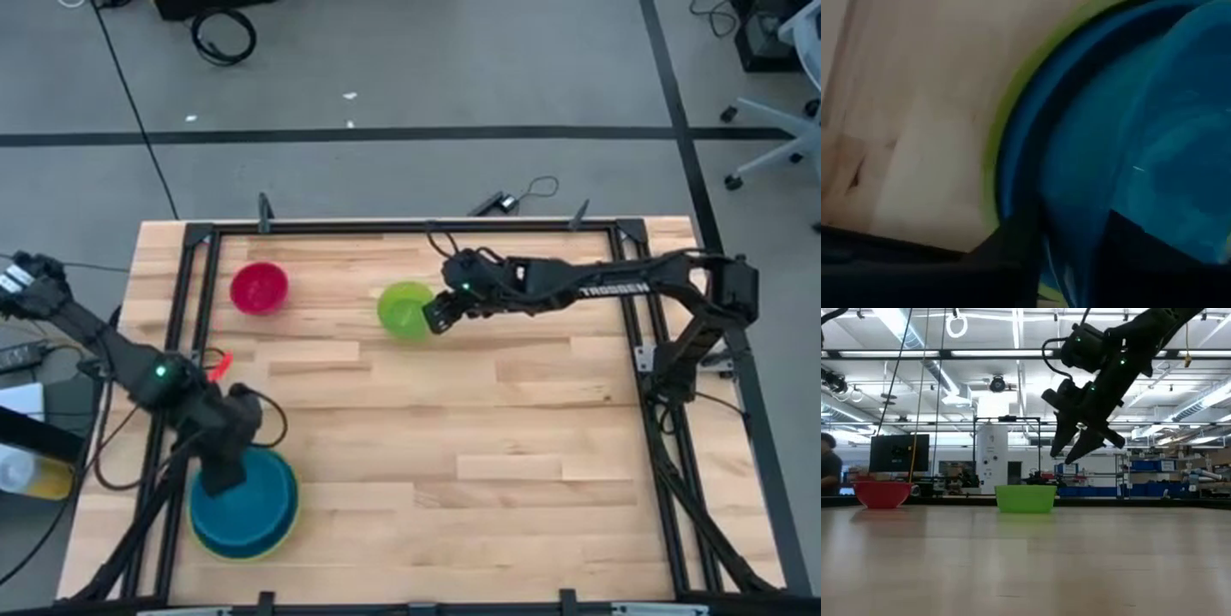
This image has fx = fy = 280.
1. What depth does the camera see the surface at (933, 13) at?
16.7 cm
2. Is the surface at (821, 198) nearer than 10 cm to the camera or not? (Y/N)
N
3. What's the depth to the surface at (886, 60)?
17.0 cm
4. Which is the closer of the two, the surface at (1000, 29) or the surface at (1023, 225)?
the surface at (1023, 225)
5. Quick sanity check: the surface at (973, 57) more than 40 cm out from the camera? (Y/N)
N
6. Straight-line distance, the surface at (858, 35) to the surface at (1000, 29)?
8.3 cm
7. Give the 3D distance separating the surface at (1023, 225) and the surface at (886, 60).
14.9 cm
